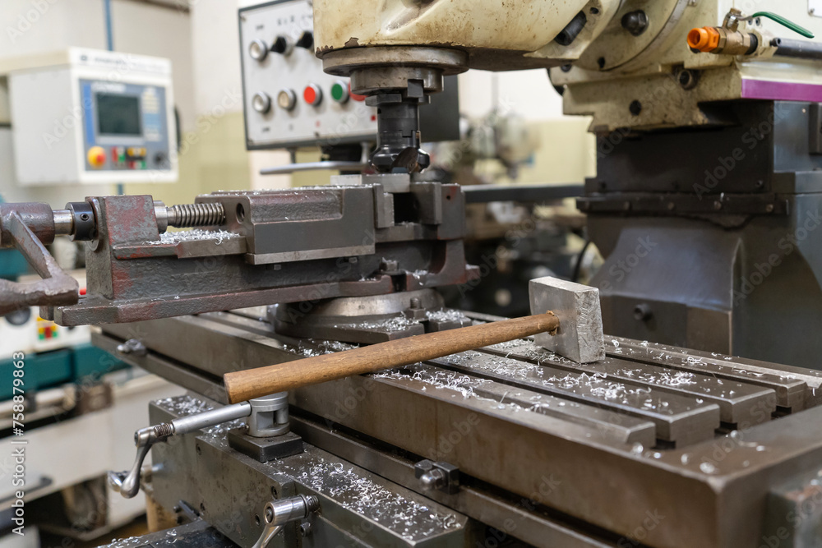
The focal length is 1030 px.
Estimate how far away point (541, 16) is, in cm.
104.3
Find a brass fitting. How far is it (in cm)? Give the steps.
Location: (722, 41)
Edges: (688, 38), (758, 44)
Apparent span = sqrt((758 - 688)^2 + (44 - 38)^2) = 70 px
Real span ≈ 7.7 cm
Distance = focal length * real span / apparent span = 1030 * 7.7 / 70 = 113.3 cm
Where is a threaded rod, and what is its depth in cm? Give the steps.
Location: (196, 215)
Edges: (168, 216), (224, 214)
Apparent span = sqrt((224 - 168)^2 + (216 - 214)^2) = 56 px
Real span ≈ 5.5 cm
Distance = focal length * real span / apparent span = 1030 * 5.5 / 56 = 101.2 cm
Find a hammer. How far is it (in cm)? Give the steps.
Location: (548, 327)
Edges: (226, 386), (601, 314)
Apparent span = sqrt((601 - 226)^2 + (386 - 314)^2) = 382 px
Real span ≈ 34.1 cm
Distance = focal length * real span / apparent span = 1030 * 34.1 / 382 = 91.9 cm
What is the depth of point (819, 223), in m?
1.186
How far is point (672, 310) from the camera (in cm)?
126.2
